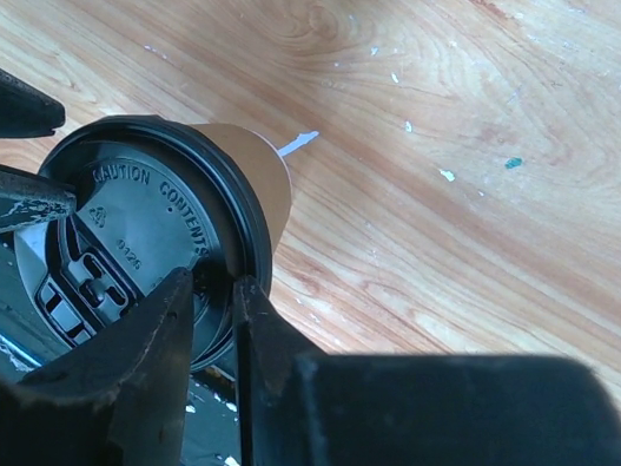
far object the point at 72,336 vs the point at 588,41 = the point at 588,41
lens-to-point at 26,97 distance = 139 mm
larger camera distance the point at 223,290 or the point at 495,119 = the point at 495,119
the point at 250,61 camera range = 226 mm
